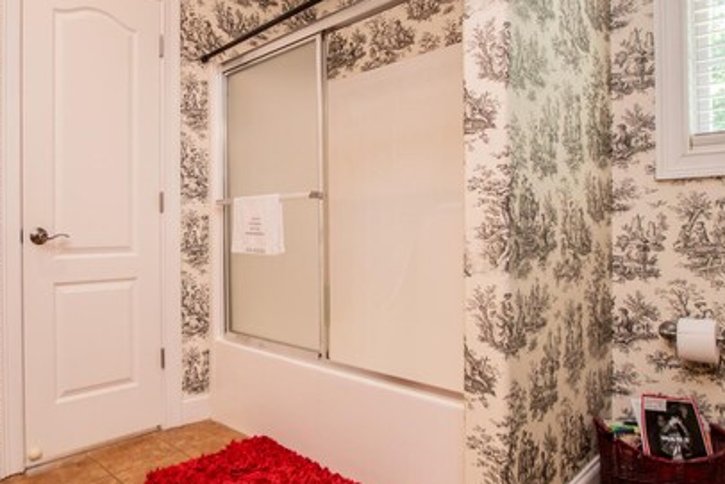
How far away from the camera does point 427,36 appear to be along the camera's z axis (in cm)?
256

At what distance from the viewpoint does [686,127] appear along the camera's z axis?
1.88 meters

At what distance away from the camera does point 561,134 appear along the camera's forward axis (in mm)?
1654

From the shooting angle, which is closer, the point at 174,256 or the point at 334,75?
the point at 174,256

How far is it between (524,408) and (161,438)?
1585 millimetres

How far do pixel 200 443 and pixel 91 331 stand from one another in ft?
2.23

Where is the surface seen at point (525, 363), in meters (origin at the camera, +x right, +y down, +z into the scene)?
(0.42, 0.32, 1.44)

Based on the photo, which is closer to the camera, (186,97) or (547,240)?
(547,240)

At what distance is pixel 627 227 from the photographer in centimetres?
200

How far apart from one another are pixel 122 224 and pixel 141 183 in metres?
0.21

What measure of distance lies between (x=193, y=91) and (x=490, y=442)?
1958mm

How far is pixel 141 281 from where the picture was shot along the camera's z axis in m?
2.18

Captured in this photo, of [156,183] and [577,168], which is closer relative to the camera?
[577,168]

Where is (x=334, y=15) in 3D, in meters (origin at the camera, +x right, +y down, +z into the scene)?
(-0.11, -0.85, 1.89)

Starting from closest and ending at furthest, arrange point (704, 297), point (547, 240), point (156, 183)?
point (547, 240) < point (704, 297) < point (156, 183)

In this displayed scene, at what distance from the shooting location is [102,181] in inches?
80.1

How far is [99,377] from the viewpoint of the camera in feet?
6.66

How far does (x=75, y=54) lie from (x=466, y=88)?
1.59 metres

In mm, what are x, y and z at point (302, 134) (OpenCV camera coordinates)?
(-270, -469, 2200)

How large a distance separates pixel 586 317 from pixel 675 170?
1.90ft

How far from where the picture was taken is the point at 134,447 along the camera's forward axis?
208 cm

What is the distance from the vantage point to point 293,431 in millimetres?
2085

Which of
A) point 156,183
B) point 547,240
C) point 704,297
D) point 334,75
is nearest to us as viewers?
point 547,240
